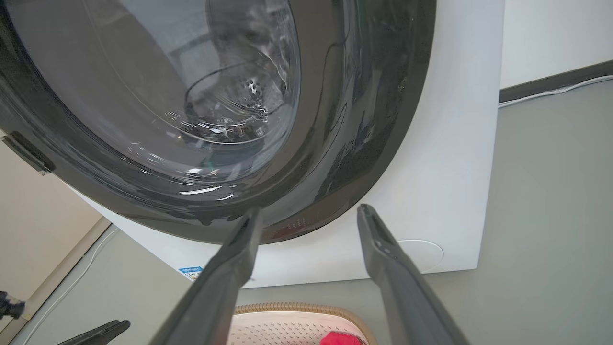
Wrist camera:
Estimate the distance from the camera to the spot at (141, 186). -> 32.2 cm
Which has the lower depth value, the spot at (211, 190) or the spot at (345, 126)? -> the spot at (345, 126)
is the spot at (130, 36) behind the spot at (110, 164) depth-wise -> no
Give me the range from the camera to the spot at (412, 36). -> 14.3 cm
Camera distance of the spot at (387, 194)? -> 29.7 cm
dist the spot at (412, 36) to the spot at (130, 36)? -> 27.4 cm
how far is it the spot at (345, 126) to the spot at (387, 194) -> 13.5 cm
